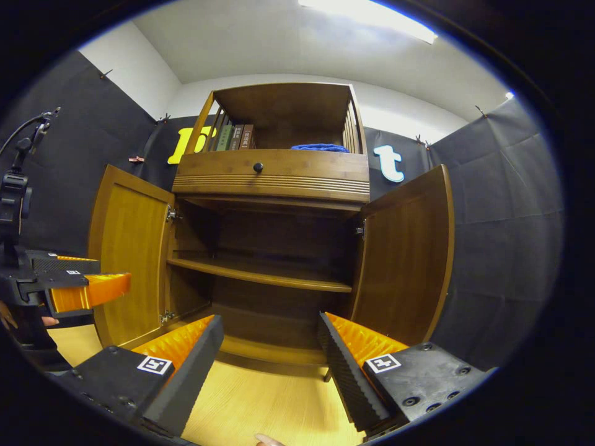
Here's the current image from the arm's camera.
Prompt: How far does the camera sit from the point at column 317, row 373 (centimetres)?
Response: about 48.6 centimetres

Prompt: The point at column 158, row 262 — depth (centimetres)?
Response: about 43.7 centimetres

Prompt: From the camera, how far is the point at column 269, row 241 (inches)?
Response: about 32.3 inches

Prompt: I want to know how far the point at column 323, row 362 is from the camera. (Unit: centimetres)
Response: about 46.1 centimetres

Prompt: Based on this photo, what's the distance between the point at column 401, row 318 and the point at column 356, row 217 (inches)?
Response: about 13.4 inches

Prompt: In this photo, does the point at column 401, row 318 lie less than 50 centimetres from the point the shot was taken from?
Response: yes

